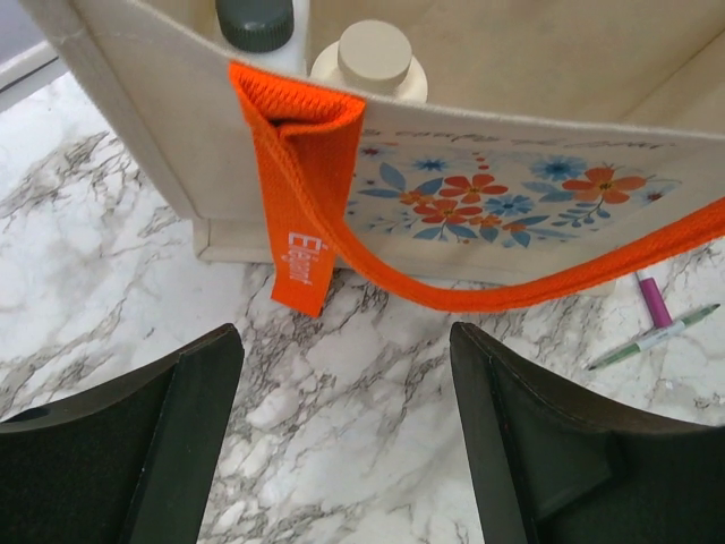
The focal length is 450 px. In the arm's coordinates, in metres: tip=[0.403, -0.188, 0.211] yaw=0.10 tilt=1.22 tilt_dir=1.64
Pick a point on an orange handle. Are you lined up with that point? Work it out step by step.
Orange handle: pixel (300, 146)
Where the gripper would land if lowered straight down: (331, 390)
Error right in the picture ~ -0.015 m
Error up in the picture ~ 0.051 m
Picture right, in the arm's axes = (cos(yaw), sin(yaw)) = (cos(0.10), sin(0.10)) = (0.995, 0.100)
Picture up, in the arm's axes = (-sin(yaw), cos(yaw)) = (-0.100, 0.995)
Move = error right * picture right + error up * picture up = -0.015 * (0.995, 0.100) + 0.051 * (-0.100, 0.995) = (-0.020, 0.049) m
New position = tip + move = (0.403, -0.188) + (-0.020, 0.049) = (0.383, -0.139) m
Length of the move = sqrt((-0.020)**2 + 0.049**2) = 0.053 m
Lined up (within 0.02 m)? 0.053 >= 0.02, so no
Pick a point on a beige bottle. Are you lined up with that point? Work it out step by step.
Beige bottle: pixel (370, 59)
Where the gripper would land if lowered straight down: (331, 390)
Error right in the picture ~ 0.014 m
Error up in the picture ~ 0.152 m
Picture right, in the arm's axes = (cos(yaw), sin(yaw)) = (cos(0.10), sin(0.10)) = (0.995, 0.100)
Picture up, in the arm's axes = (-sin(yaw), cos(yaw)) = (-0.100, 0.995)
Move = error right * picture right + error up * picture up = 0.014 * (0.995, 0.100) + 0.152 * (-0.100, 0.995) = (-0.001, 0.153) m
New position = tip + move = (0.403, -0.188) + (-0.001, 0.153) = (0.402, -0.035) m
Length of the move = sqrt((-0.001)**2 + 0.153**2) = 0.153 m
Lined up (within 0.02 m)? 0.153 >= 0.02, so no
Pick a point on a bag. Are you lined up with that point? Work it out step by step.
Bag: pixel (465, 186)
Where the gripper would land if lowered straight down: (331, 390)
Error right in the picture ~ 0.079 m
Error up in the picture ~ 0.114 m
Picture right, in the arm's axes = (cos(yaw), sin(yaw)) = (cos(0.10), sin(0.10)) = (0.995, 0.100)
Picture up, in the arm's axes = (-sin(yaw), cos(yaw)) = (-0.100, 0.995)
Move = error right * picture right + error up * picture up = 0.079 * (0.995, 0.100) + 0.114 * (-0.100, 0.995) = (0.067, 0.121) m
New position = tip + move = (0.403, -0.188) + (0.067, 0.121) = (0.470, -0.067) m
Length of the move = sqrt(0.067**2 + 0.121**2) = 0.138 m
Lined up (within 0.02 m)? 0.138 >= 0.02, so no
